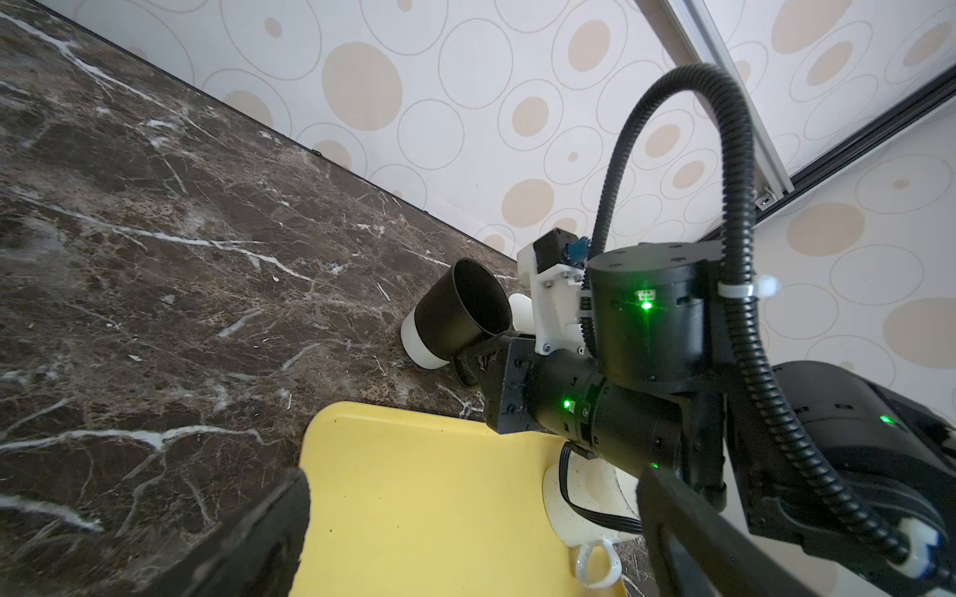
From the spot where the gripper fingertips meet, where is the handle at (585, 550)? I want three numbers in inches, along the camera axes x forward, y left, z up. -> (10.8, -4.9, -8.2)
